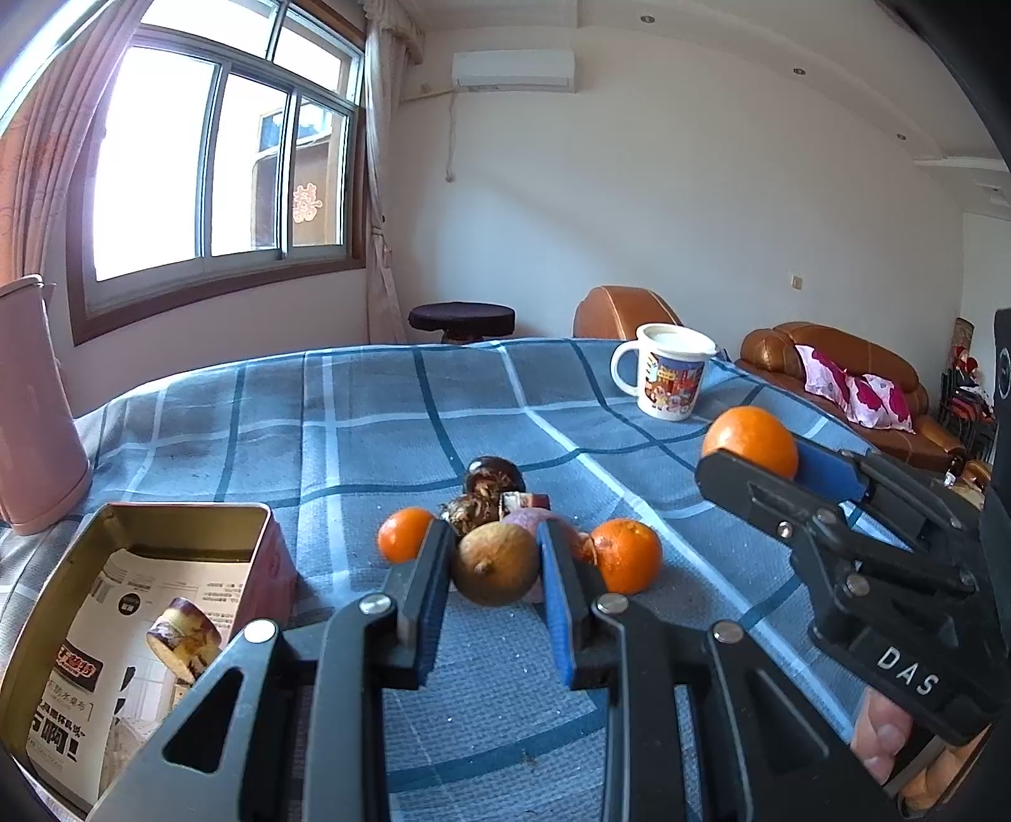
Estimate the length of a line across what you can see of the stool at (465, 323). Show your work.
Real size ≈ 57.8 cm
Endpoints: (409, 323), (514, 323)
Apparent size = 514 - 409 = 105 px
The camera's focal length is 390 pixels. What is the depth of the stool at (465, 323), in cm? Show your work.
Depth = focal length × real size / apparent size = 390 × 57.8 / 105 = 214.7 cm
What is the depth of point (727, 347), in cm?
229.1
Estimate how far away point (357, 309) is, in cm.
213.8
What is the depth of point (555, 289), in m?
2.337
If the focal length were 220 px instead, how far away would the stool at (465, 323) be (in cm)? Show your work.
Depth = focal length × real size / apparent size = 220 × 57.8 / 105 = 121.1 cm
